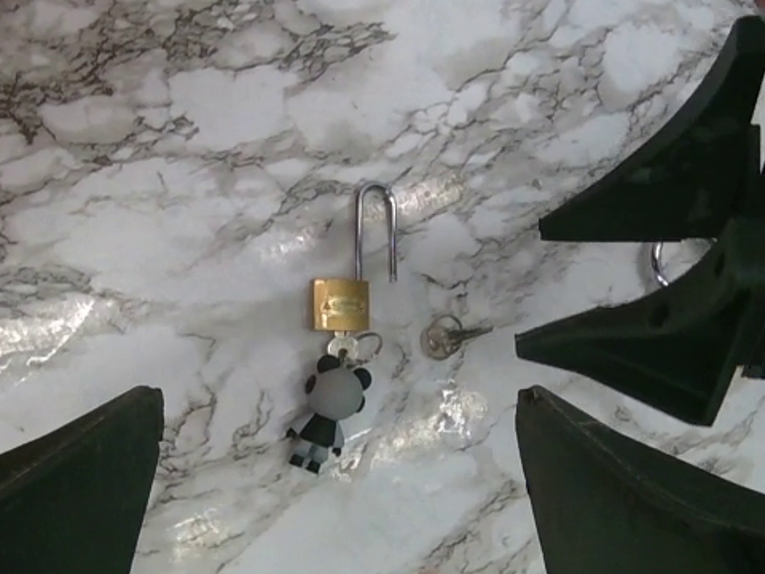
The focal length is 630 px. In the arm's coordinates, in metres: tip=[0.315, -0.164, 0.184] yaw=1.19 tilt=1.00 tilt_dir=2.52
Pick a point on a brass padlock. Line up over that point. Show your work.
Brass padlock: at (340, 302)
Spot straight below the gripper: (236, 386)
Offset right in the picture ~ 0.049 m
Offset up in the picture ~ 0.042 m
Picture right, in the arm's axes = (cos(yaw), sin(yaw)) = (cos(1.19), sin(1.19)) = (0.372, 0.928)
Picture up, in the arm's axes = (-sin(yaw), cos(yaw)) = (-0.928, 0.372)
Move = offset right * picture right + offset up * picture up = 0.049 * (0.372, 0.928) + 0.042 * (-0.928, 0.372) = (-0.021, 0.061) m
Target = tip + move = (0.315, -0.164) + (-0.021, 0.061) = (0.294, -0.103) m
Distance to move = sqrt((-0.021)**2 + 0.061**2) = 0.065 m
Lined up before moving (within 0.02 m)? 0.065 >= 0.02, so no
